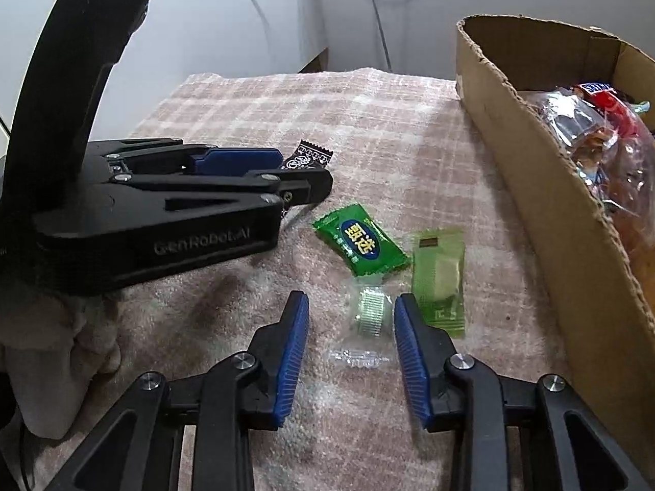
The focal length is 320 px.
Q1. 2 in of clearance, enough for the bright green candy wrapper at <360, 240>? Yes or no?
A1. Yes

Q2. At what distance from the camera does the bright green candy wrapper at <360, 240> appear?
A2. About 14.4 cm

